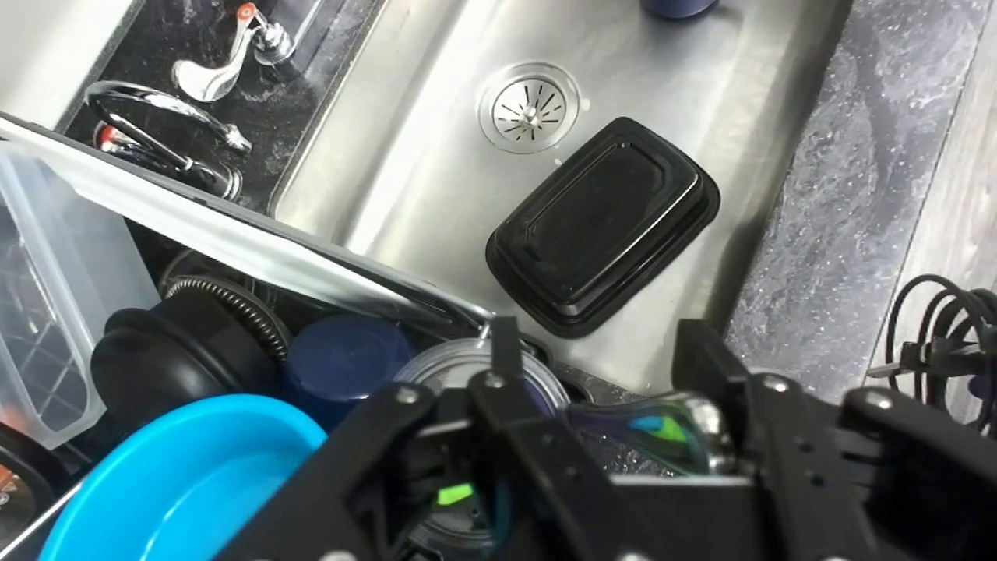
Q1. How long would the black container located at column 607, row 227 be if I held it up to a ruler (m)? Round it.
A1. 0.22 meters

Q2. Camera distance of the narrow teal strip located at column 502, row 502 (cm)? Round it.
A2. 11 centimeters

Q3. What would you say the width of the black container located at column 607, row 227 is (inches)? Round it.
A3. 6 inches

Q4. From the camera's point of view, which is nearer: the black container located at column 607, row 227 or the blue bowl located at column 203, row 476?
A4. the blue bowl

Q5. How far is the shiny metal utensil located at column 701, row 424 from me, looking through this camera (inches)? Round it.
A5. 6 inches

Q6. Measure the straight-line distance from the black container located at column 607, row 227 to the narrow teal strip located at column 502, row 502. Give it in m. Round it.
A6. 0.48 meters

